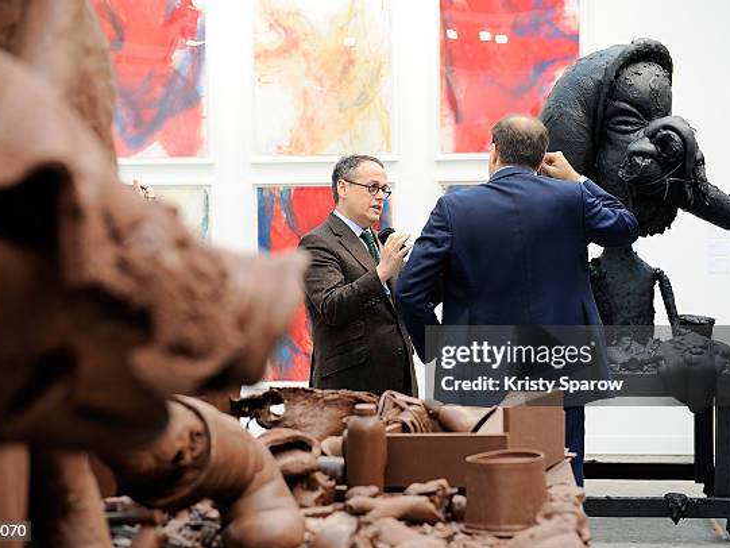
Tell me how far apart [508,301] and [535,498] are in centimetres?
196

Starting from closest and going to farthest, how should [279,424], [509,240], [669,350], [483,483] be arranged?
[483,483]
[279,424]
[509,240]
[669,350]

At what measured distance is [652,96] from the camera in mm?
6434

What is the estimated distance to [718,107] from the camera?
901 cm

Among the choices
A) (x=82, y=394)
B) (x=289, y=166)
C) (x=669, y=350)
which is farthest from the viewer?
(x=289, y=166)

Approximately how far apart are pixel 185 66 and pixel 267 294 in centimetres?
776

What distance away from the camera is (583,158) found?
21.2ft

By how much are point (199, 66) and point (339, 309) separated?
3977mm

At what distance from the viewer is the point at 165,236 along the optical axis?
1.23 metres

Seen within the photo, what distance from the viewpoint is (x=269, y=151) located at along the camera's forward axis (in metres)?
8.85

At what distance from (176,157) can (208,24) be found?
0.90 meters

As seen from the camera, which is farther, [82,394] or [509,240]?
[509,240]

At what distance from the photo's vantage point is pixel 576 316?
491 cm

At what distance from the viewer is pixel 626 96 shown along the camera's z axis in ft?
21.2

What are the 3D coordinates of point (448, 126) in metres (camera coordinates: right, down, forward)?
(0.56, -0.99, 8.89)

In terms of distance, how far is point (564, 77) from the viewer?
659 centimetres

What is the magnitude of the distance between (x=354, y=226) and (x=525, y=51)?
3687 mm

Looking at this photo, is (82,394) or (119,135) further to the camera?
(119,135)

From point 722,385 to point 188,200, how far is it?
3.93 meters

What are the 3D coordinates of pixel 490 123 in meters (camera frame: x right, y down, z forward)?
(0.84, -1.01, 8.91)

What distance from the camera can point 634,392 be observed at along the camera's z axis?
20.3 feet

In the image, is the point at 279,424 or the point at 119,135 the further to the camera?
the point at 119,135

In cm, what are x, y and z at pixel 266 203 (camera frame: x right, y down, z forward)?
(-66, -47, 888)
